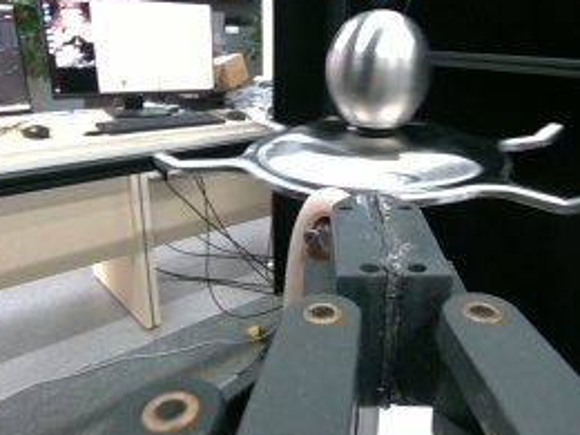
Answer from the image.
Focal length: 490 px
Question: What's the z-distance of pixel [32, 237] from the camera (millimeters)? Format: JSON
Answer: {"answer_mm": 1523}

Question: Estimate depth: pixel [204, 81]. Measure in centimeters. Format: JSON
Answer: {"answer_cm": 201.1}

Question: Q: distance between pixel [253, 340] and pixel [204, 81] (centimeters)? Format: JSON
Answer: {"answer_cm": 105.2}

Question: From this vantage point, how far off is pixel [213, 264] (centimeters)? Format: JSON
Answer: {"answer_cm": 230.6}

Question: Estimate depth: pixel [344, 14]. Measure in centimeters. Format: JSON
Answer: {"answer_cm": 132.1}

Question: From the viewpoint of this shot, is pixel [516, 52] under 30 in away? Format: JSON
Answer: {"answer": false}

